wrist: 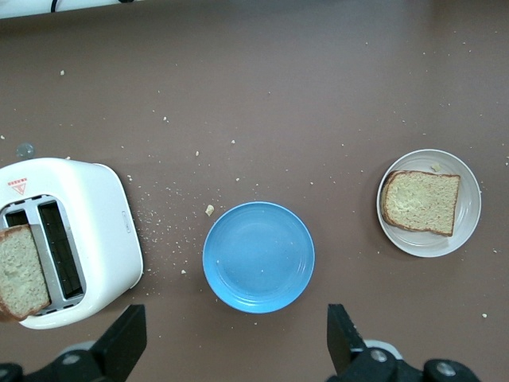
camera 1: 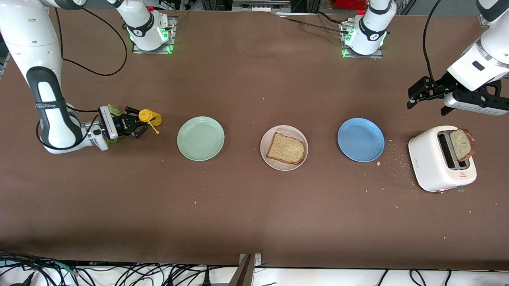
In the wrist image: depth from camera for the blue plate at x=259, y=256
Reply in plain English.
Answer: The range from the camera to the blue plate at x=259, y=256 is 0.562 m.
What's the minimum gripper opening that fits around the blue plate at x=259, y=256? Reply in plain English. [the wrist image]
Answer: Edge to edge, the blue plate at x=259, y=256 spans 0.198 m.
